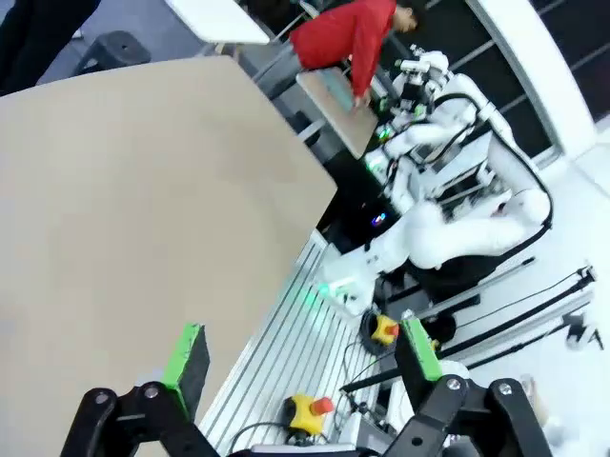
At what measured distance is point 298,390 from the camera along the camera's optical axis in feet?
2.59

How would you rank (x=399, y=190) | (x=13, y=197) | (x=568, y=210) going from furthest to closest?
(x=568, y=210) → (x=399, y=190) → (x=13, y=197)

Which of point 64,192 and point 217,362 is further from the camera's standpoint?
point 217,362

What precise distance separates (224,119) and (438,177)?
2.58 m

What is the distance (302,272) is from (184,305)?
558 millimetres

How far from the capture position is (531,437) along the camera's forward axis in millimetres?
73

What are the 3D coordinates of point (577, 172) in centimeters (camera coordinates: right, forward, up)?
(353.9, 344.6, 79.3)

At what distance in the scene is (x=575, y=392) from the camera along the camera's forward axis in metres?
1.67

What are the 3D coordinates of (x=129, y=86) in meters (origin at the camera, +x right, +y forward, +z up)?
(-0.368, 0.615, 0.310)

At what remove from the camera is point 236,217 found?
2.289ft

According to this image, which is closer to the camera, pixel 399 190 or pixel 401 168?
pixel 399 190

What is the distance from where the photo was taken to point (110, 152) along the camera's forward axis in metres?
0.51

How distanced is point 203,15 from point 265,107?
485mm

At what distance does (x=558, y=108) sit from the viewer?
11.453 feet

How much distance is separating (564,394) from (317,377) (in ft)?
6.94

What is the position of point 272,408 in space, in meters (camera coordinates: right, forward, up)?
(-0.072, 0.700, -0.390)

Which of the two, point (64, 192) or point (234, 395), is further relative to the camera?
point (234, 395)

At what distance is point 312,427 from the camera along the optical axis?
2.182 ft

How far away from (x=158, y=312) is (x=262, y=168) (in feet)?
1.65

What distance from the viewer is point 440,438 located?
0.266 feet

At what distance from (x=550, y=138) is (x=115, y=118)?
531.1 cm

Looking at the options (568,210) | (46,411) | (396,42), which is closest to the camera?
(46,411)

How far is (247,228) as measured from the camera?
0.71 m
